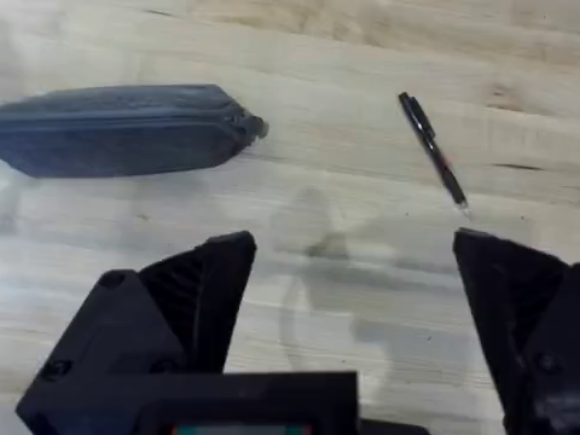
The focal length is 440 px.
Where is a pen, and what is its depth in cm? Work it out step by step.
Position in the image: (431, 150)
Endpoints: (404, 93), (466, 208)
Apparent size = √((466 − 404)² + (208 − 93)²) = 131 px
Physical size ≈ 13.4 cm
Distance = focal length × physical size ÷ apparent size = 440 × 13.4 ÷ 131 = 45.0 cm
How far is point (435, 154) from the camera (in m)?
0.45
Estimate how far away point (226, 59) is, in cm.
45.6
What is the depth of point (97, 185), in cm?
44.6
